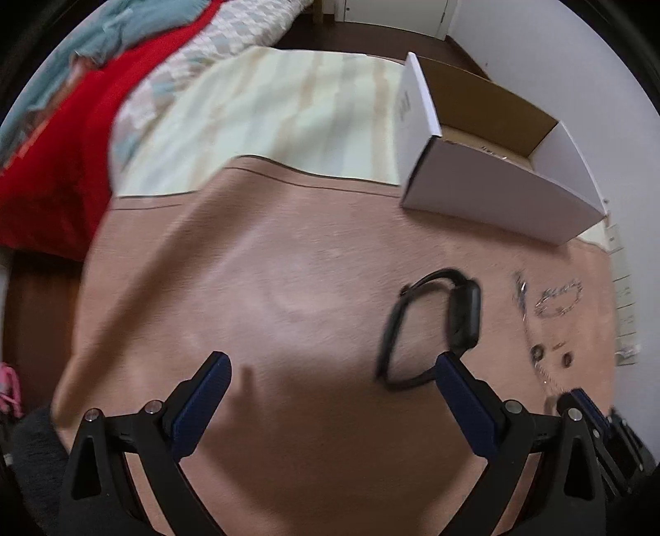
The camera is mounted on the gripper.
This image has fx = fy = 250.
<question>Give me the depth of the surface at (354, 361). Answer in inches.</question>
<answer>5.5 inches</answer>
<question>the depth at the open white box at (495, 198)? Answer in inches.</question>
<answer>5.4 inches</answer>
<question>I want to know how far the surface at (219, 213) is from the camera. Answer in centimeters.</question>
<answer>14.4 centimeters</answer>
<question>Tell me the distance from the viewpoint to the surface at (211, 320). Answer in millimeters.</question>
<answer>140 millimeters</answer>
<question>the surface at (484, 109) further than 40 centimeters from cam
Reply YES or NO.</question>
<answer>NO</answer>
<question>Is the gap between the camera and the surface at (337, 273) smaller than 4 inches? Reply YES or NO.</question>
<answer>NO</answer>
